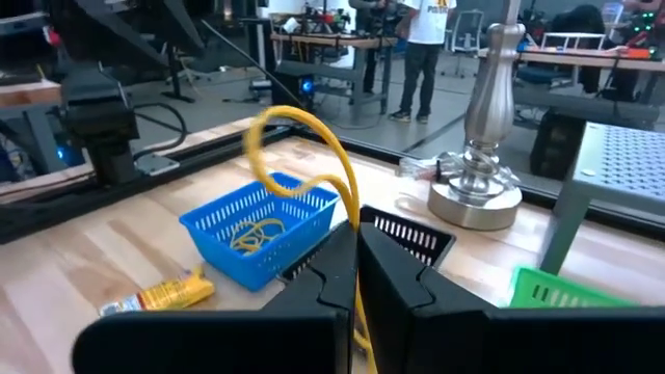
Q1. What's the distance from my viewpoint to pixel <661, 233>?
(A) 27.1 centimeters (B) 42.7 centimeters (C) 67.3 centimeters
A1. B

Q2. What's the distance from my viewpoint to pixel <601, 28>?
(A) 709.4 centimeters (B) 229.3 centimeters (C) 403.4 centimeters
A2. B

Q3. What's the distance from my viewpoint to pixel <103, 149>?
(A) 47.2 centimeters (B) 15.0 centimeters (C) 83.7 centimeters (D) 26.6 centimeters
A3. A

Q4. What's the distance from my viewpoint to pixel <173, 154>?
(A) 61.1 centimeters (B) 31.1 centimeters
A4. A

